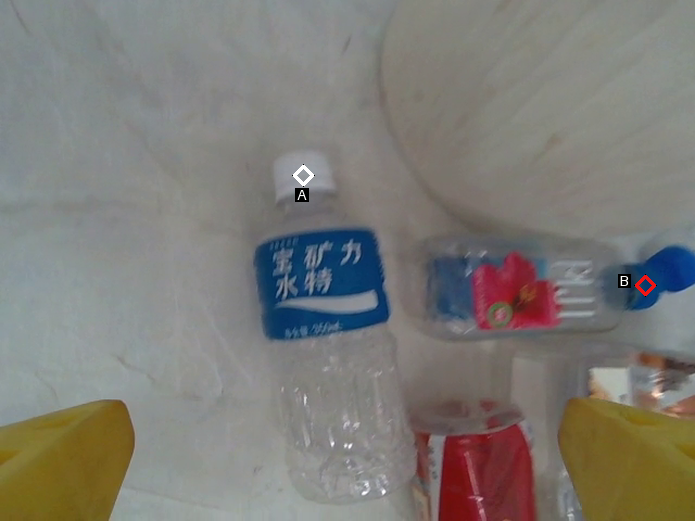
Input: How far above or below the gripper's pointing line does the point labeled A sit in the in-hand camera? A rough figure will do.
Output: up by 2 centimeters
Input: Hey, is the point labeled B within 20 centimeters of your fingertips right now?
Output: no
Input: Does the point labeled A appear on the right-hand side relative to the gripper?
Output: no
